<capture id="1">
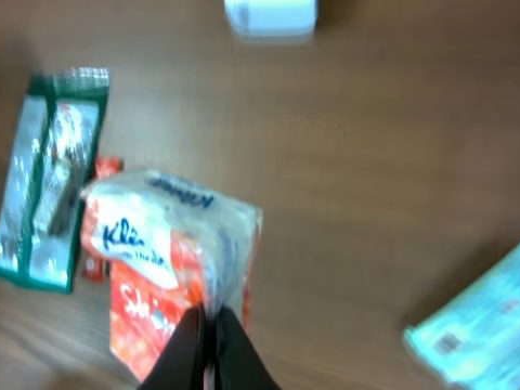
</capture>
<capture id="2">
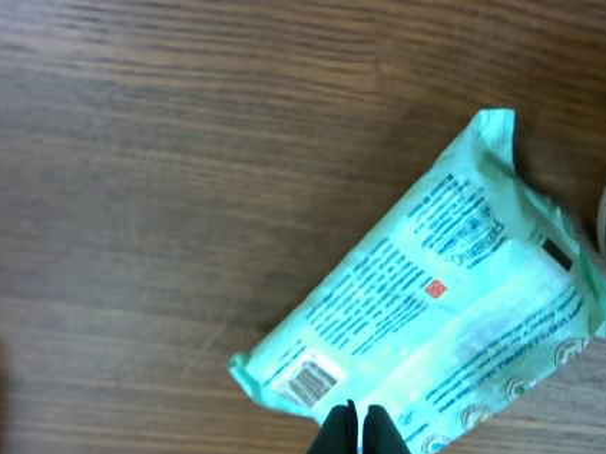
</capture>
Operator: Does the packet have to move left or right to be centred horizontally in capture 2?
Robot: Left
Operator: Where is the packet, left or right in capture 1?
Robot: Left
